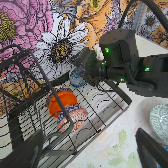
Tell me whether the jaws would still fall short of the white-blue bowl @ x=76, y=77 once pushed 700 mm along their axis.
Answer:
no
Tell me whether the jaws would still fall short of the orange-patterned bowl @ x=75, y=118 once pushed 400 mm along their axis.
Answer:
no
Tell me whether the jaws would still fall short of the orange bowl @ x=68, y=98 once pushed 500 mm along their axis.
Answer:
no
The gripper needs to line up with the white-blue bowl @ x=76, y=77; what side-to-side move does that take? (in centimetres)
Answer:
5.6 to the left
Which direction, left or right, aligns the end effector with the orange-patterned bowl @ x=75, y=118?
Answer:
left
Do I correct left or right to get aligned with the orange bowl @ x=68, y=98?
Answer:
left
